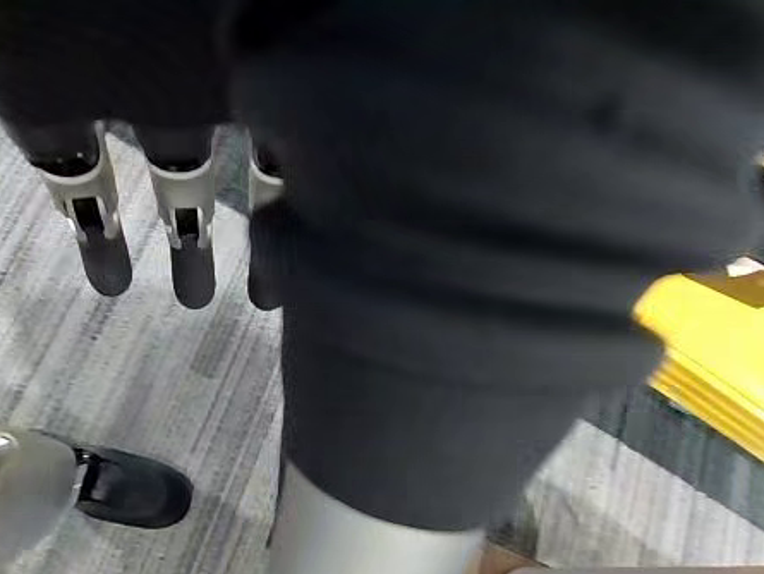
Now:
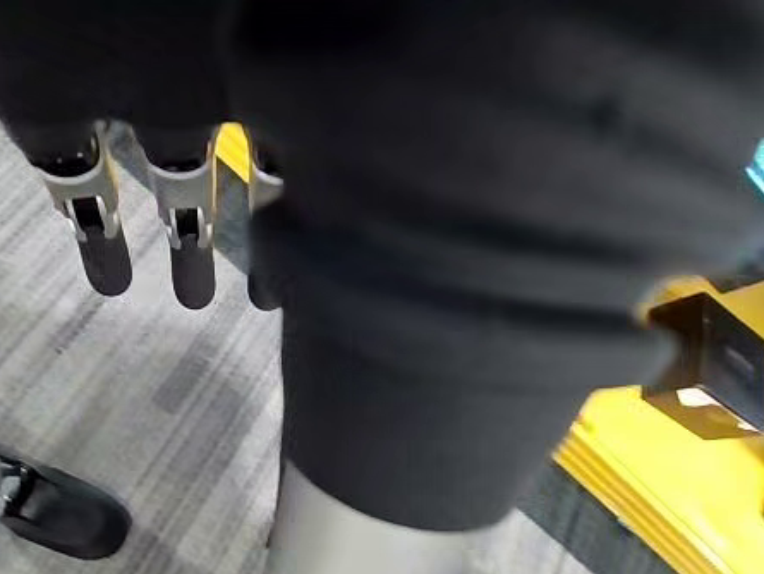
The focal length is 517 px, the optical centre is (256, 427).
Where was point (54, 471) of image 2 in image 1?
[112, 452]
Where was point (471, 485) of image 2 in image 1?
on the gripper
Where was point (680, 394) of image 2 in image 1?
[729, 266]
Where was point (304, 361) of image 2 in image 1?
on the gripper
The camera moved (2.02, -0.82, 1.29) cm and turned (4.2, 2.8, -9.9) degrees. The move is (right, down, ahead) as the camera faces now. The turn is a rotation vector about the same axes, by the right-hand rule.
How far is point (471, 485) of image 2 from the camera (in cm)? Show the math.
Same point in image 1: it moves with the camera, so can't triangulate
Estimated depth ≈ 6.6 cm
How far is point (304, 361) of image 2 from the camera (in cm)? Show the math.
Same point in image 1: it moves with the camera, so can't triangulate
Estimated depth ≈ 6.6 cm
